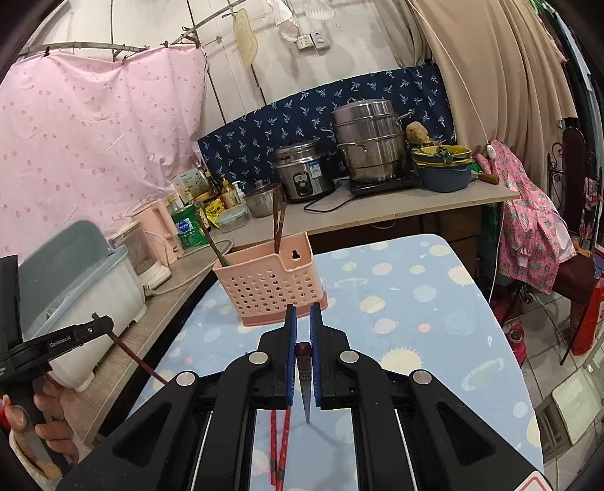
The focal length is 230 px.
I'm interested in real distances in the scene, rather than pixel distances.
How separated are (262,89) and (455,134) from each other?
1083 millimetres

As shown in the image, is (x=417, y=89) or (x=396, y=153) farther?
(x=417, y=89)

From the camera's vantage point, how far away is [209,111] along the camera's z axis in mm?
1245

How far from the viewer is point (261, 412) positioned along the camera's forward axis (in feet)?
0.907

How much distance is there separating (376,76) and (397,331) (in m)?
1.178

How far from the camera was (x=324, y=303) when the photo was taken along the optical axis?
45.0 centimetres

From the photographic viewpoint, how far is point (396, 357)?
295 mm

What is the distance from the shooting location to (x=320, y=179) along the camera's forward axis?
3.298ft

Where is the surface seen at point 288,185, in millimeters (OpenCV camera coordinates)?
(-60, -267, 1027)

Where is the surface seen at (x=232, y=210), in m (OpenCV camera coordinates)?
(-0.330, -0.168, 1.070)

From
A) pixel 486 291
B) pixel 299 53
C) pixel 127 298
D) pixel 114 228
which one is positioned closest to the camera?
pixel 127 298

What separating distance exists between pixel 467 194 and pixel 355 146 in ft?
1.463

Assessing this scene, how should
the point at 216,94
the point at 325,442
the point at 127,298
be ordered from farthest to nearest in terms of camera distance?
the point at 216,94, the point at 127,298, the point at 325,442

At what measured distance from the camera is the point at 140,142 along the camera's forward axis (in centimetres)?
84.8

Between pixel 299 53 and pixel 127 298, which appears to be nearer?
pixel 127 298

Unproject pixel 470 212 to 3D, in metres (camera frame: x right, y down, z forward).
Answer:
(0.625, -0.128, 0.705)

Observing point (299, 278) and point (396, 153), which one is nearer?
point (299, 278)

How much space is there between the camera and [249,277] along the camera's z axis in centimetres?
41.6

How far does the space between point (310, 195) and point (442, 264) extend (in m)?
0.685

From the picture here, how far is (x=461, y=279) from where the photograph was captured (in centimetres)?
37.5

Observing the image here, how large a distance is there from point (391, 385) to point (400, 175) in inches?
36.53

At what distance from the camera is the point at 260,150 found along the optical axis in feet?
4.070

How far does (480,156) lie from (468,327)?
38.99 inches
